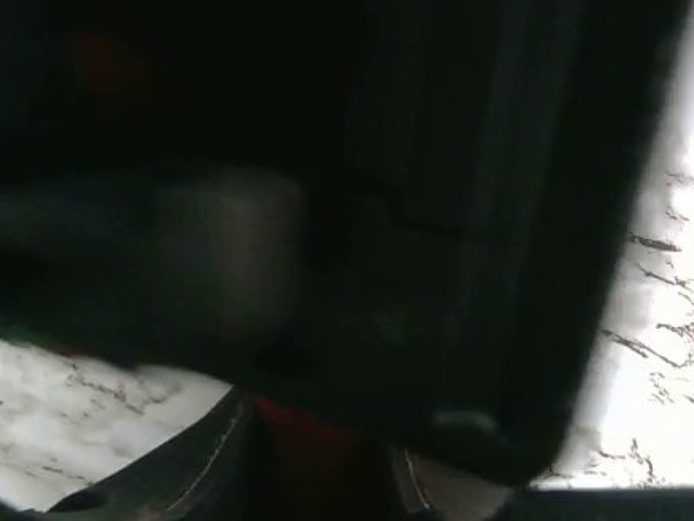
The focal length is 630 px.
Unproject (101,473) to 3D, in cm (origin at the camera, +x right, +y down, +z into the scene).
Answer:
(-6.0, 5.2, 15.1)

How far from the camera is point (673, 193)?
17.0 cm

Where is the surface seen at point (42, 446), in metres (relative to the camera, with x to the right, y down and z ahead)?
(-0.073, 0.045, 0.148)

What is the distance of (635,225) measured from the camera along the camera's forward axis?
0.17 meters

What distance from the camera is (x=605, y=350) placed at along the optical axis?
0.17 m

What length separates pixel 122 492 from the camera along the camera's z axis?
7.6cm

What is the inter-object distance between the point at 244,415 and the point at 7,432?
2.85 inches

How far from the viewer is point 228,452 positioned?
0.09 m

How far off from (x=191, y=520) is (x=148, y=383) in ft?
0.29

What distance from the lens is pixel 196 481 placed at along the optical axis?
0.265 ft

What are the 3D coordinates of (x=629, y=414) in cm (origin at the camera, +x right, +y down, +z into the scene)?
(8.0, 4.4, 17.6)

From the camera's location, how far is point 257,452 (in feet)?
0.37

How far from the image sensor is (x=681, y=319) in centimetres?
17.5

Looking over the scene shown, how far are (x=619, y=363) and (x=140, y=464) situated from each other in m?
0.14

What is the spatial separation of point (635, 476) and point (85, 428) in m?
0.15

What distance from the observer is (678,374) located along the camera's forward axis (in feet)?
0.58
